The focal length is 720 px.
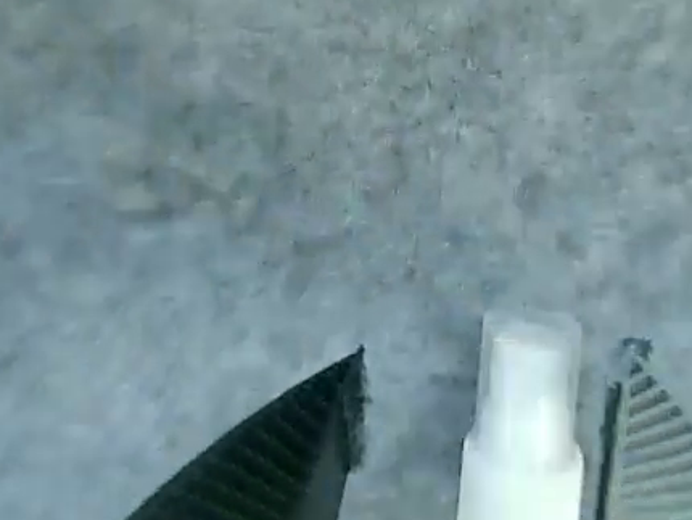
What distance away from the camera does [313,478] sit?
0.344ft

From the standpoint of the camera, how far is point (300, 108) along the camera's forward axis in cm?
13.9

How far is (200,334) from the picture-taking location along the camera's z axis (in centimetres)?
14.9

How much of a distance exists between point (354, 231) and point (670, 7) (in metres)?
0.069

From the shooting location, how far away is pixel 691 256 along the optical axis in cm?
13.2

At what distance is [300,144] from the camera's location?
140 mm

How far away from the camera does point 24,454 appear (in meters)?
0.160

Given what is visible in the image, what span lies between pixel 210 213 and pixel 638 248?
82mm

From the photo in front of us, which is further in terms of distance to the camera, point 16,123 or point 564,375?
point 16,123

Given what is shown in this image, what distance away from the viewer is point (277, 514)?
0.318ft

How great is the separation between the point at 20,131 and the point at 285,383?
0.237ft

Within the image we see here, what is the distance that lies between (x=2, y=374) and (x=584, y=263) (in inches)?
4.78

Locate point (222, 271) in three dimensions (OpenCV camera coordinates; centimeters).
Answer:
(-2.4, 0.2, 14.6)

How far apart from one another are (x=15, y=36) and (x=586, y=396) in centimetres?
13.1

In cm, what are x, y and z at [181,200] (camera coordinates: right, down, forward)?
(-3.2, -1.2, 14.5)

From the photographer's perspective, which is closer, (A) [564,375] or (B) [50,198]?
(A) [564,375]

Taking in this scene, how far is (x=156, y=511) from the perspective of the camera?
0.094 m

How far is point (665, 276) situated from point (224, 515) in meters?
0.090

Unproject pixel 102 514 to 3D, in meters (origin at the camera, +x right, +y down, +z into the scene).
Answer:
(-0.052, 0.055, 0.159)

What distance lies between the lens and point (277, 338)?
0.147 m
